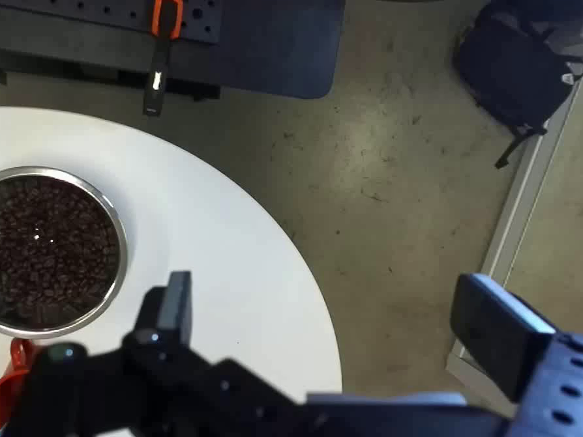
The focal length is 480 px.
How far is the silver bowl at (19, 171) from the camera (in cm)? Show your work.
True size: about 20.0 cm
Opposite edges: (33, 167), (33, 338)
Size in the image = 338 - 167 = 171 px
Depth = focal length * true size / size in the image = 480 * 20.0 / 171 = 56.1 cm
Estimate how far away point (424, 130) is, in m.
1.57
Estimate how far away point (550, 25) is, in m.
1.46
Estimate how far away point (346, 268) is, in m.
1.61
